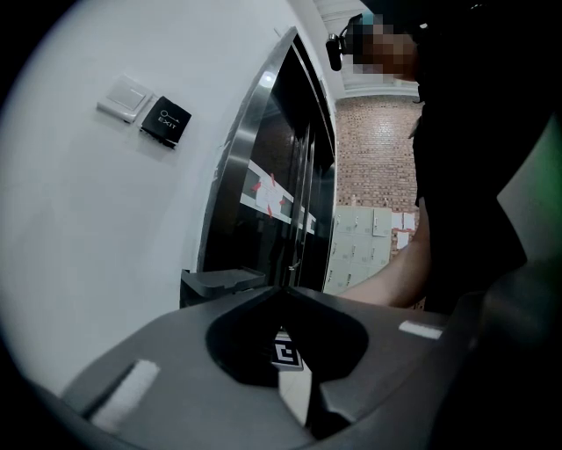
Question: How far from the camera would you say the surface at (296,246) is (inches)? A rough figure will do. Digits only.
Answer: 38

